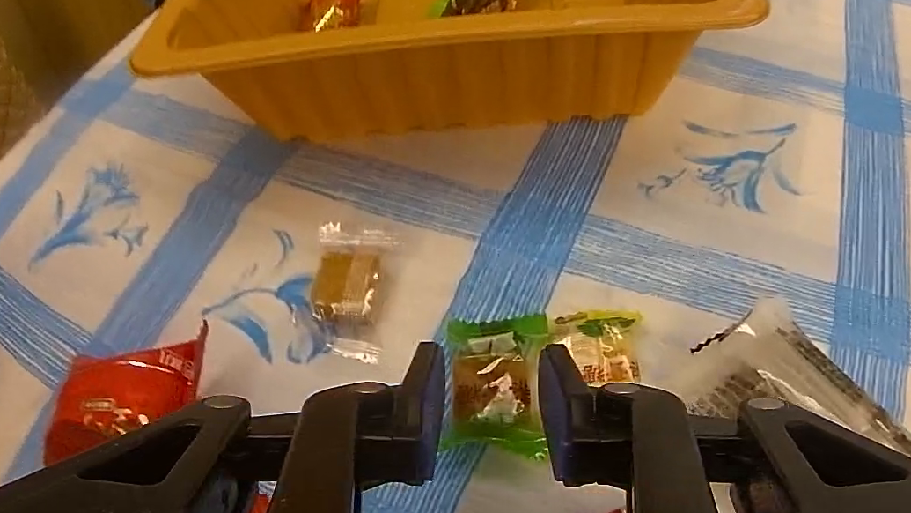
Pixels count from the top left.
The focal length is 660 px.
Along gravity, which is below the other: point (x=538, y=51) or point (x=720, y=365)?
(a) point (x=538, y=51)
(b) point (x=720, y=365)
b
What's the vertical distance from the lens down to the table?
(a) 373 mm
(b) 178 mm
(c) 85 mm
b
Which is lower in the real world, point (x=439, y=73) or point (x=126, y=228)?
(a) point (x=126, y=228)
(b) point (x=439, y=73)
a
